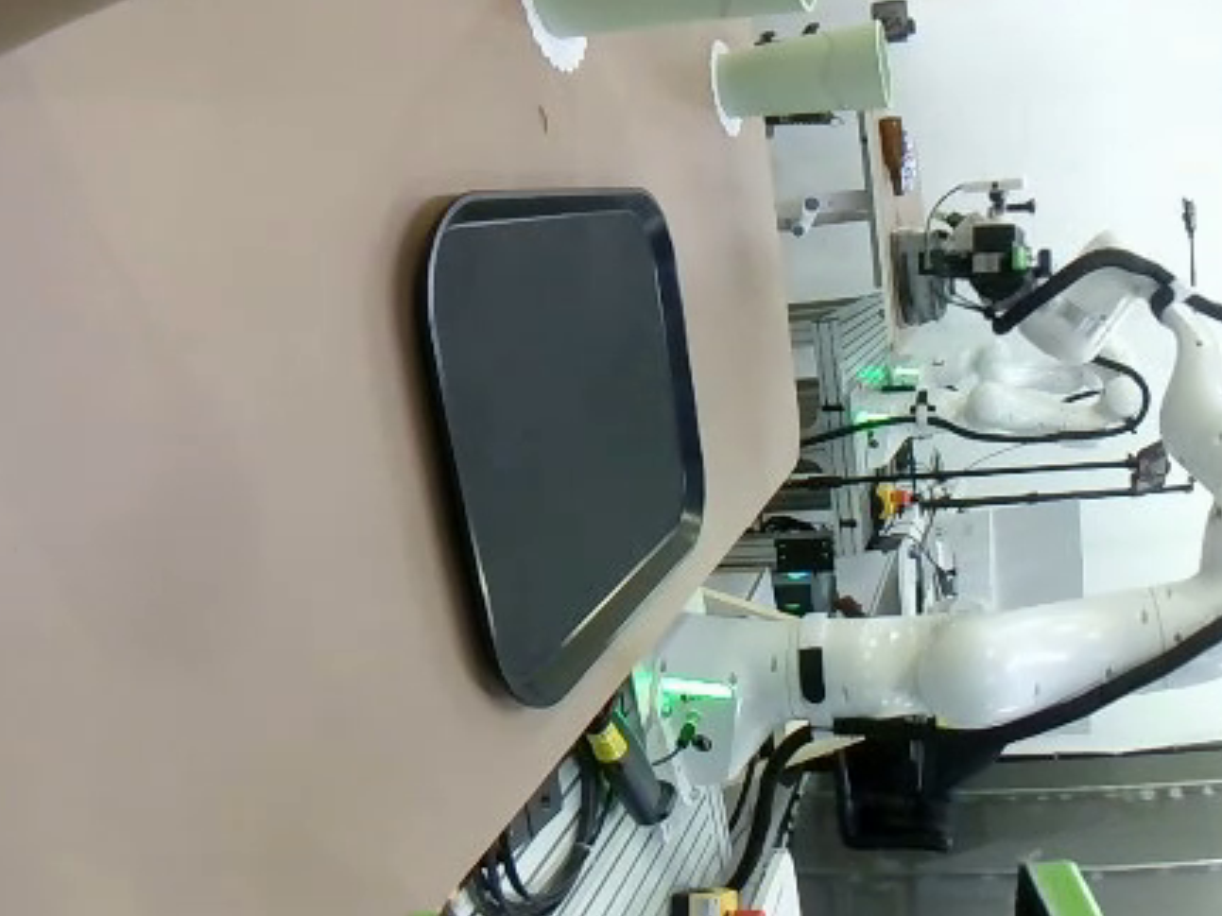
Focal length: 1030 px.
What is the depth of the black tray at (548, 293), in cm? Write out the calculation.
Actual size: about 26.3 cm
Edges: (533, 194), (595, 655)
Size in pixels = sqrt((595 - 533)^2 + (655 - 194)^2) = 465 px
Depth = focal length * actual size / size in pixels = 1030 * 26.3 / 465 = 58.3 cm
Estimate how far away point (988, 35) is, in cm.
311.9
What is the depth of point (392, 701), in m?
0.411
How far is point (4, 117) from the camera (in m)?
0.217
